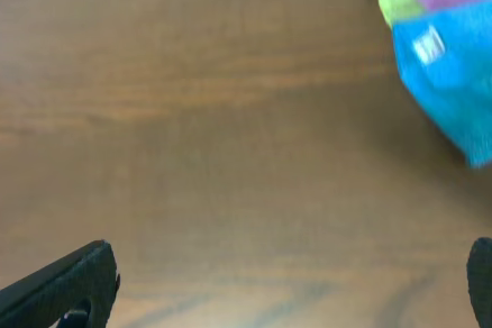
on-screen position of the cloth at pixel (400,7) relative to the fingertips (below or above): above
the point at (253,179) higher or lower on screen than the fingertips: higher
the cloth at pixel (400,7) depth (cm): 36.0
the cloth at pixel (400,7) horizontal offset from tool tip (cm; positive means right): +11.1
